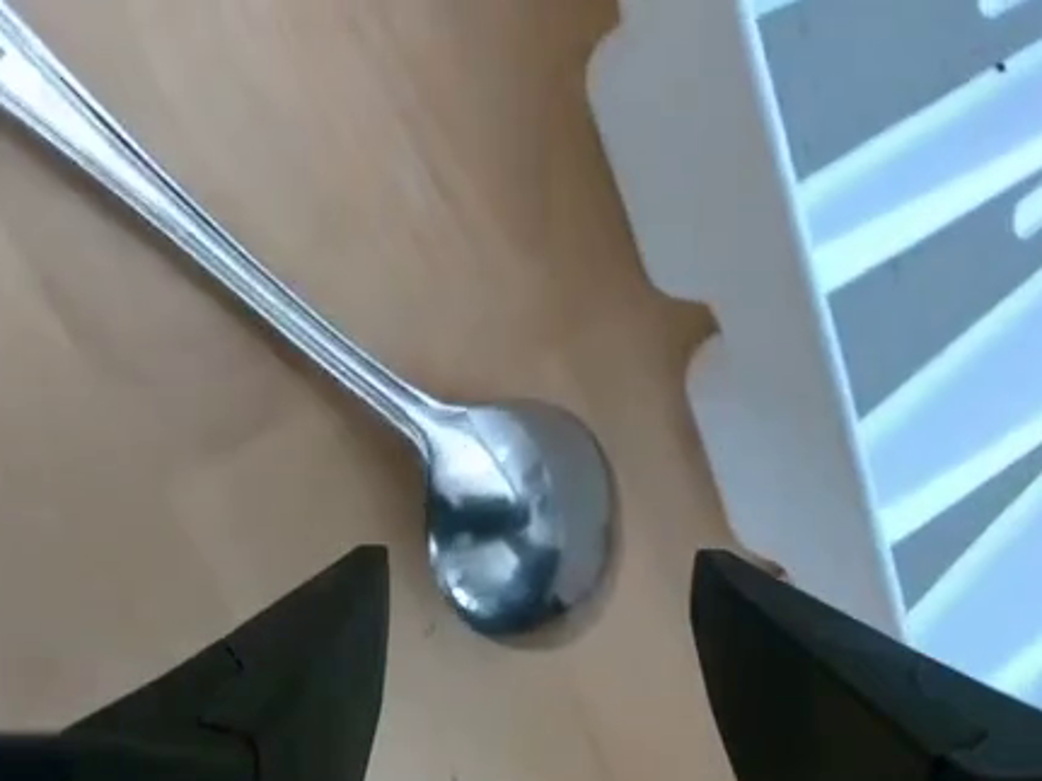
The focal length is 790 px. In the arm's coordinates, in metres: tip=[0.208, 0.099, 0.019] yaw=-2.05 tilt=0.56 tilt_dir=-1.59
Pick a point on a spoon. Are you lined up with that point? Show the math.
Spoon: at (518, 506)
Spot straight below the gripper: (455, 532)
Gap right in the picture ≈ 0.012 m
Gap up in the picture ≈ 0.004 m
Picture right, in the arm's axes = (cos(yaw), sin(yaw)) = (cos(-2.05), sin(-2.05)) = (-0.461, -0.887)
Picture up, in the arm's axes = (-sin(yaw), cos(yaw)) = (0.887, -0.461)
Move = gap right * picture right + gap up * picture up = 0.012 * (-0.461, -0.887) + 0.004 * (0.887, -0.461) = (-0.002, -0.012) m
New position = tip + move = (0.208, 0.099) + (-0.002, -0.012) = (0.206, 0.087) m
Distance to move = sqrt((-0.002)^2 + (-0.012)^2) = 0.012 m
Lined up (within 0.02 m)? 0.012 < 0.02, so yes
